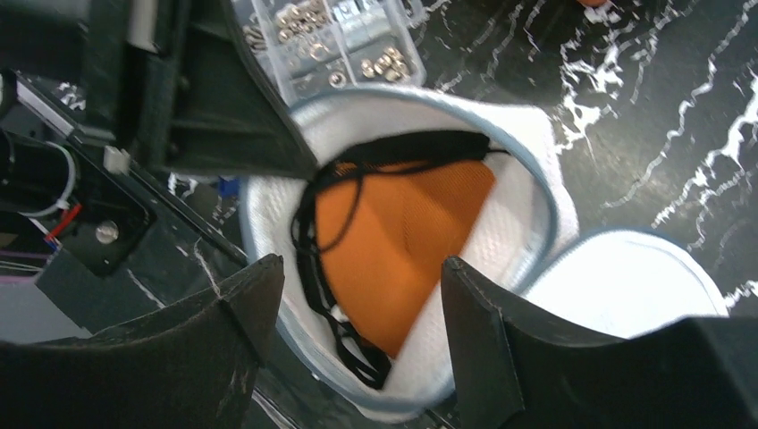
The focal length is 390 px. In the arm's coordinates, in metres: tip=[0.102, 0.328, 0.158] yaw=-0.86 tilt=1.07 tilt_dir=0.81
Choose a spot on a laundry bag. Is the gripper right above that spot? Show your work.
Laundry bag: pixel (372, 115)
Going straight down, the gripper lands at: (391, 274)
Gap right in the picture ≈ -0.001 m
Gap up in the picture ≈ 0.077 m
Picture right, in the arm's axes = (cos(yaw), sin(yaw)) = (cos(-0.86), sin(-0.86)) = (0.652, -0.758)
Picture up, in the arm's axes = (-sin(yaw), cos(yaw)) = (0.758, 0.652)
Move = gap right · picture right + gap up · picture up = -0.001 · (0.652, -0.758) + 0.077 · (0.758, 0.652) = (0.058, 0.051) m
New position = tip + move = (0.102, 0.328) + (0.058, 0.051) = (0.160, 0.379) m
Distance to move = √(0.058² + 0.051²) = 0.077 m
Lined up (within 0.02 m)? 0.077 ≥ 0.02, so no
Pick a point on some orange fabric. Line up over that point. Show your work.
Orange fabric: pixel (380, 258)
Going straight down, the gripper lands at: (391, 274)
Gap right in the picture ≈ -0.006 m
Gap up in the picture ≈ 0.009 m
Picture right, in the arm's axes = (cos(yaw), sin(yaw)) = (cos(-0.86), sin(-0.86)) = (0.652, -0.758)
Picture up, in the arm's axes = (-sin(yaw), cos(yaw)) = (0.758, 0.652)
Move = gap right · picture right + gap up · picture up = -0.006 · (0.652, -0.758) + 0.009 · (0.758, 0.652) = (0.003, 0.010) m
New position = tip + move = (0.102, 0.328) + (0.003, 0.010) = (0.105, 0.338) m
Distance to move = √(0.003² + 0.010²) = 0.010 m
Lined up before moving (within 0.02 m)? 0.010 < 0.02, so yes
